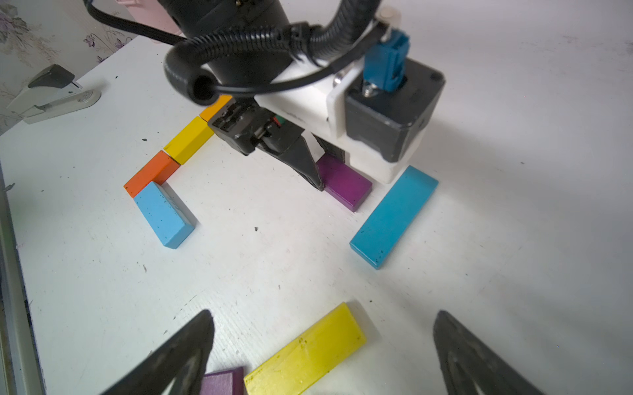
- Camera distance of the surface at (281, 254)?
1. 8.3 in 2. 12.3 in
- 1
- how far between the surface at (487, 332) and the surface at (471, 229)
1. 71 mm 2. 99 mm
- 1
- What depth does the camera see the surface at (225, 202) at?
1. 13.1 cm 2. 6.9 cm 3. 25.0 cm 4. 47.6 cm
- 3
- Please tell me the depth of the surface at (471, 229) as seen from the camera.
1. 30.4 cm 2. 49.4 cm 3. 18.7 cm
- 3
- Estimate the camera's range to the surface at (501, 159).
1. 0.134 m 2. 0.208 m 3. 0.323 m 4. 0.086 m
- 2
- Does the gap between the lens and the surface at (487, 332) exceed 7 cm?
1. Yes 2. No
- 1
